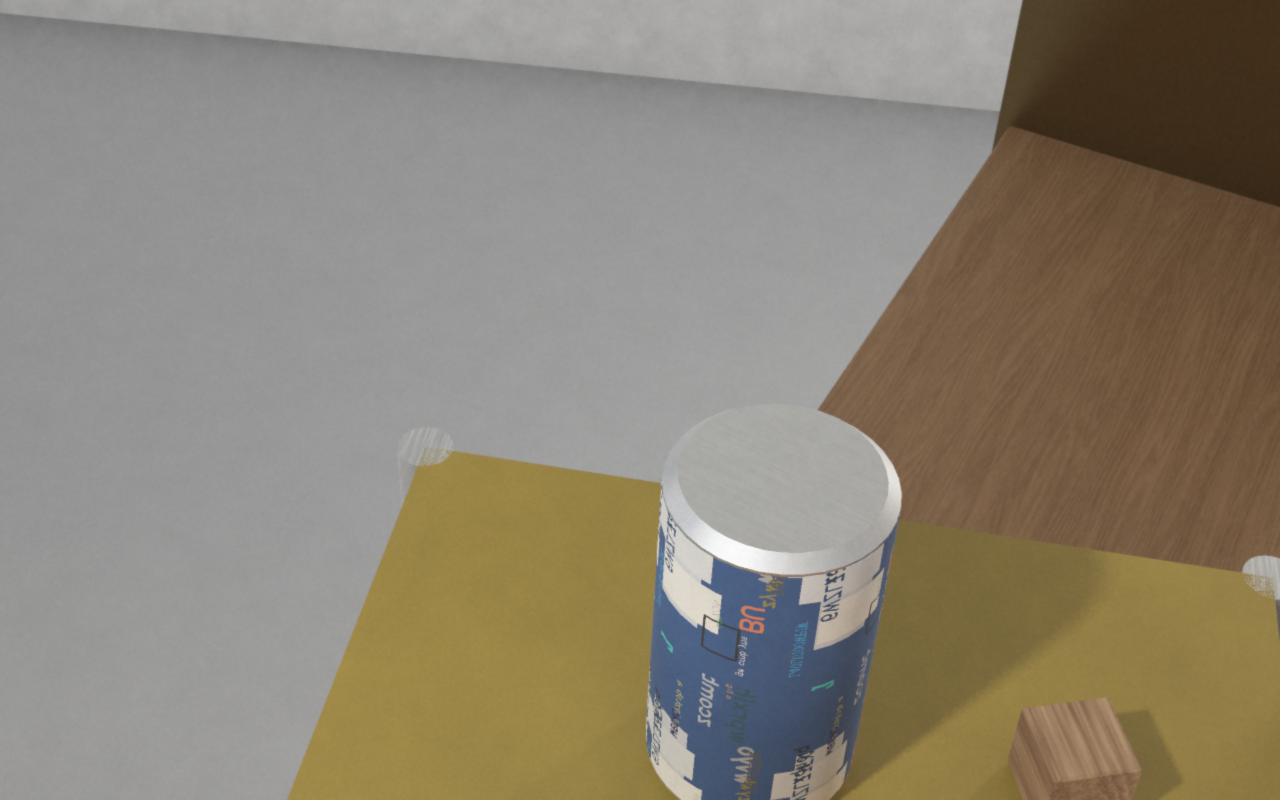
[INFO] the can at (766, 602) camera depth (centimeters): 48.0
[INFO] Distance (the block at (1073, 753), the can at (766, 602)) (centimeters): 12.8
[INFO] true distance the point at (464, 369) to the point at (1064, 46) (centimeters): 137.6
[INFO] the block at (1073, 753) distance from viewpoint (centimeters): 54.4
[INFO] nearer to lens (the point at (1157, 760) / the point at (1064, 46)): point at (1157, 760)
